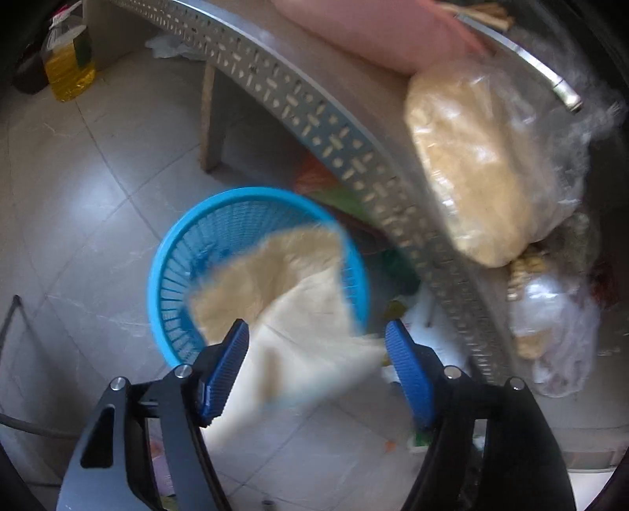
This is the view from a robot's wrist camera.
Question: Measured from the camera, is the blue basket seen at <172, 251> farther than the metal worktop seen at <314, 114>? Yes or no?
Answer: yes

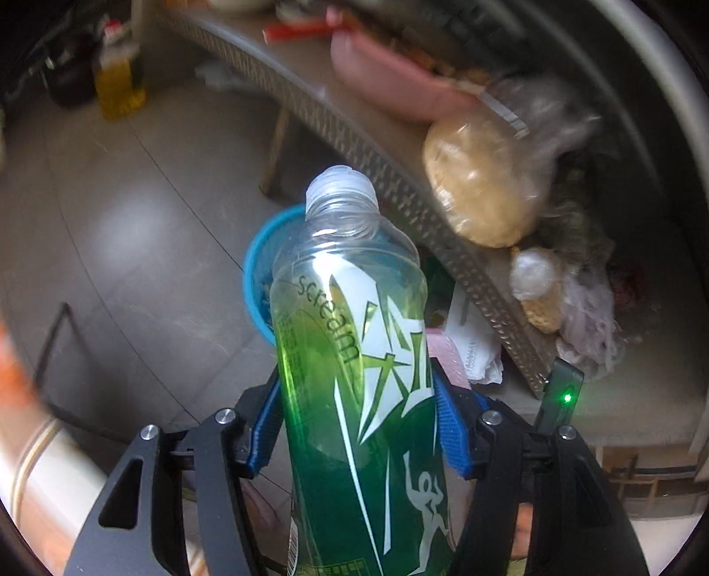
Question: Measured from the camera, is the basket seen at <257, 275> farther than the tiled floor seen at <133, 231>? Yes or no?
Answer: no

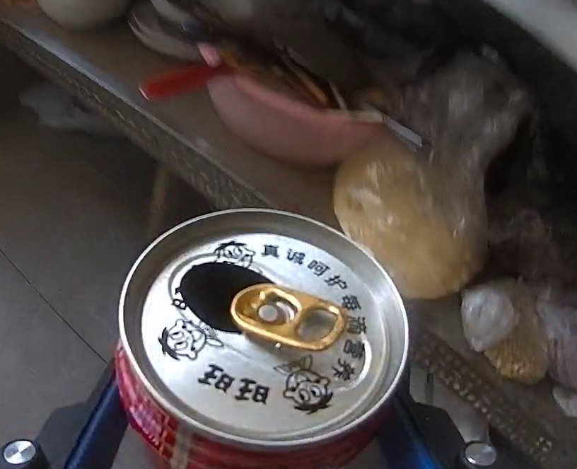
Question: Measured from the camera, is the red drink can seen at <263, 344> farther than pixel <379, 50>? Yes or no?
Answer: no

